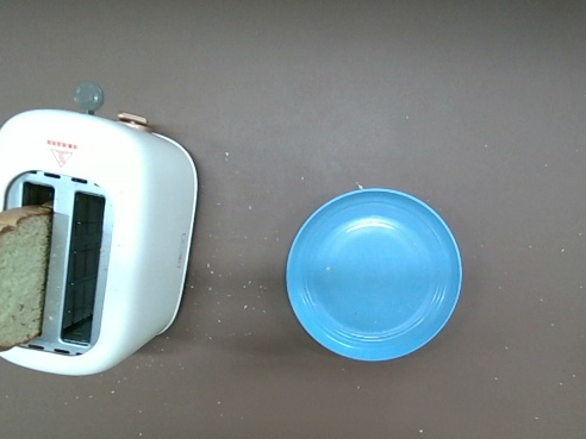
<question>Would the toaster be on the right or left hand side of a person looking over the camera's shoulder?</question>
<answer>Left.</answer>
<question>Which way should I slide the picture under the crop box to centre the toaster, left or right?</question>
<answer>Right.</answer>
